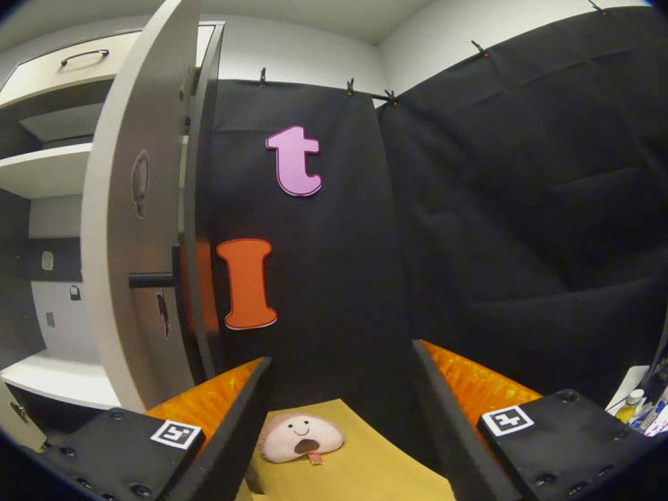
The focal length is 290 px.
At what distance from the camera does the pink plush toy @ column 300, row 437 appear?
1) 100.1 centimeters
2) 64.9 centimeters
2) 64.9 centimeters
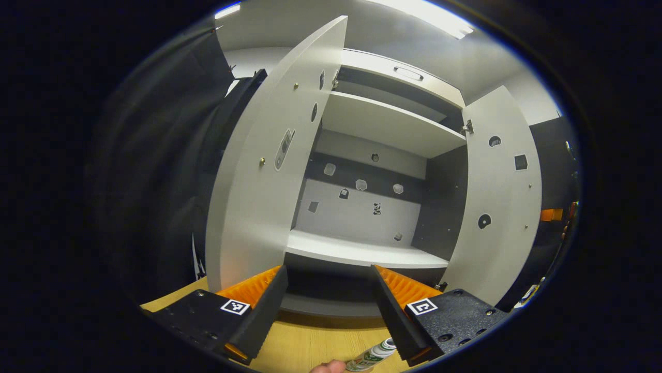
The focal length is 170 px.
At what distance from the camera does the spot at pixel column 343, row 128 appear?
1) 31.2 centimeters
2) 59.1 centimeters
2) 59.1 centimeters
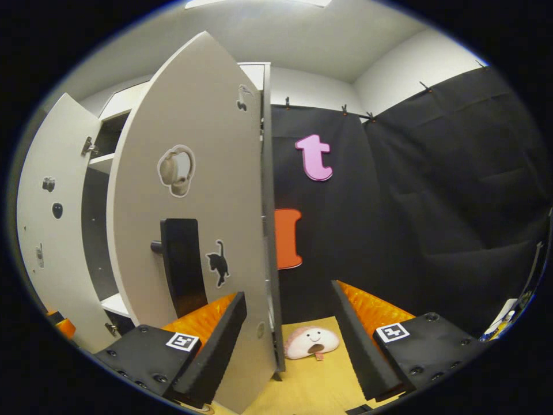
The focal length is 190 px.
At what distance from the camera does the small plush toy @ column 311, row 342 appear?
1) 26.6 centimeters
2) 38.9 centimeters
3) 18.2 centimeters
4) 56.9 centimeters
4) 56.9 centimeters
